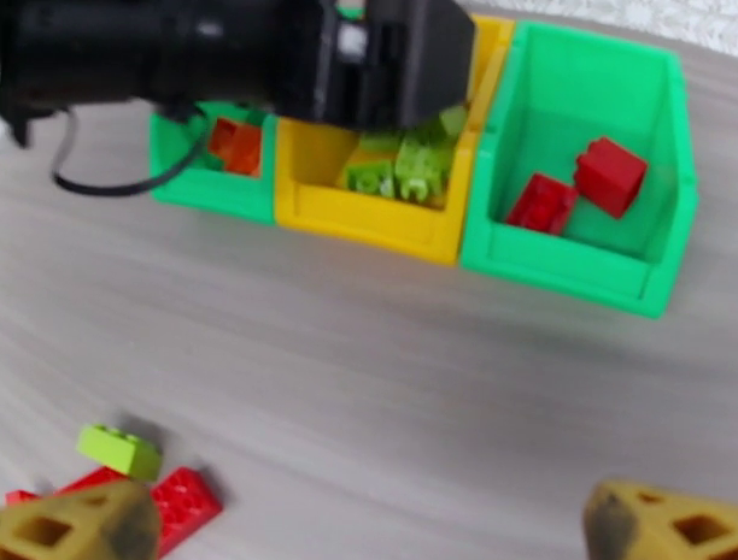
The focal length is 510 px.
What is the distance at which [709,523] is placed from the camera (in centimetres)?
6.6

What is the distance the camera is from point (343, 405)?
0.925 feet

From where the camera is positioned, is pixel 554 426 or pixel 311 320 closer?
pixel 554 426

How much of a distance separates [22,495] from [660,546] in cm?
36.6

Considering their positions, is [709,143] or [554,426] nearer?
[554,426]

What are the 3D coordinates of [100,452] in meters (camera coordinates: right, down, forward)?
(-0.164, 0.106, 0.261)

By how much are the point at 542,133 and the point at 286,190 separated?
0.19 metres

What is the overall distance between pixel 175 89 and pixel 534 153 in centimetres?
26.0

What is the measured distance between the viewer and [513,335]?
0.28m

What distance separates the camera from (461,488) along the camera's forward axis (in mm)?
245

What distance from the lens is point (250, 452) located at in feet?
0.91

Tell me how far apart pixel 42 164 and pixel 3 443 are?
0.33 metres

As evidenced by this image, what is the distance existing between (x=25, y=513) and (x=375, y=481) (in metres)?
0.21

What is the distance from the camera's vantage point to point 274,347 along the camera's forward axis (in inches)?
12.19

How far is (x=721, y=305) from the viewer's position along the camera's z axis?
0.845 feet

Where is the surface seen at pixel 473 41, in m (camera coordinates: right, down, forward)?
(0.045, -0.103, 0.198)

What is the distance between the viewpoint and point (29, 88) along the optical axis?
0.426 feet

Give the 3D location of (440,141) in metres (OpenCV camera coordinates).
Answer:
(0.049, -0.094, 0.334)

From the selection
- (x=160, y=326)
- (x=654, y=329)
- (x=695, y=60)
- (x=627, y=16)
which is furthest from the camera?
(x=627, y=16)

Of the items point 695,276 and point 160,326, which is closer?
point 695,276

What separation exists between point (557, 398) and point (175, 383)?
0.24m

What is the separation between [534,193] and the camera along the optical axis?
295 mm

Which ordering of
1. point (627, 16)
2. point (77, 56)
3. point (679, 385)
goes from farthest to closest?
point (627, 16)
point (679, 385)
point (77, 56)
